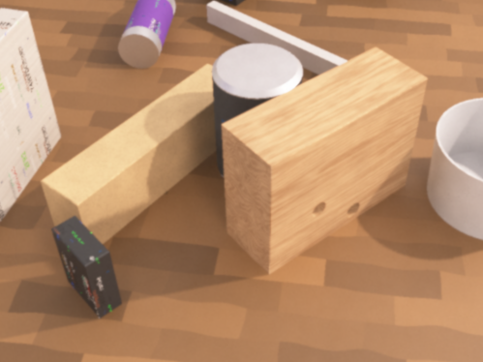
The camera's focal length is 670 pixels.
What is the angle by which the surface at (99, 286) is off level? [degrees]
90 degrees
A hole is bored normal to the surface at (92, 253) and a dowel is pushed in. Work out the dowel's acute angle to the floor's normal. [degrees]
0 degrees
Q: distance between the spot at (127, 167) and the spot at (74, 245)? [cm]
8.7 centimeters
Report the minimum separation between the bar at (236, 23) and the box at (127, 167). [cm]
11.8 centimeters
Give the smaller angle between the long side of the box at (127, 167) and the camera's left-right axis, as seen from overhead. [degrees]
51 degrees
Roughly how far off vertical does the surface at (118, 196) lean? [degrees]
0 degrees
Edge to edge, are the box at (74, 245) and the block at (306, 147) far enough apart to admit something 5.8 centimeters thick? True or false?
true
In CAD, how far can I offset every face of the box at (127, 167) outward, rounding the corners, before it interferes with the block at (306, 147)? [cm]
7.2 centimeters
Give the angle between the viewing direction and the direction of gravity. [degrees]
45 degrees
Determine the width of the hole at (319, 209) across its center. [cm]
1.4 centimeters
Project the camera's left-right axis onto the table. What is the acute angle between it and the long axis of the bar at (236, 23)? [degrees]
41 degrees
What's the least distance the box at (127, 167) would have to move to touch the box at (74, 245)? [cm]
1.4 centimeters
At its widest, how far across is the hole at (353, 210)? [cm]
1.5 centimeters
